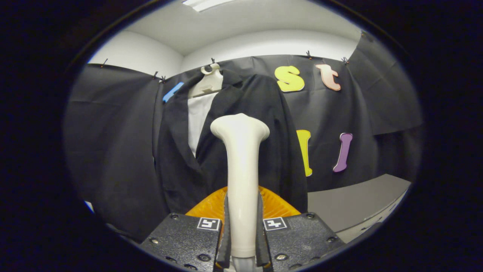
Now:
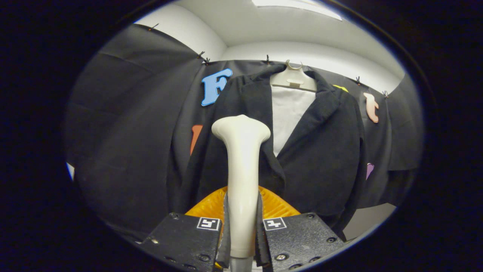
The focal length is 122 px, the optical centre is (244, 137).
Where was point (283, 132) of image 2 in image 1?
[197, 136]
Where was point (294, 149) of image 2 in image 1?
[202, 147]
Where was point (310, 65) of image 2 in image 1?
[257, 54]
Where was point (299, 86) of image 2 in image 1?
[211, 89]
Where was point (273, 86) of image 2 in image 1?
[191, 98]
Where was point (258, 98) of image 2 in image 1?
[177, 115]
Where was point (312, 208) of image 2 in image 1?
hidden
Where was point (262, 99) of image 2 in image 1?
[179, 116]
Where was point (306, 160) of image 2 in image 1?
[212, 155]
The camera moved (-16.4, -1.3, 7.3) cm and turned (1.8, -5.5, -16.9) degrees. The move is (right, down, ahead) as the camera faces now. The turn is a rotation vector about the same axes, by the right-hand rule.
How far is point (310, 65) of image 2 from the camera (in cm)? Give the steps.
Match in image 1: (257, 54)
Lens distortion: too large to triangulate
Depth by eye ≈ 72.3 cm
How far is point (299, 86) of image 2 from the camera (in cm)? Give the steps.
Match in image 1: (211, 89)
Lens distortion: too large to triangulate
Depth by eye ≈ 26.1 cm
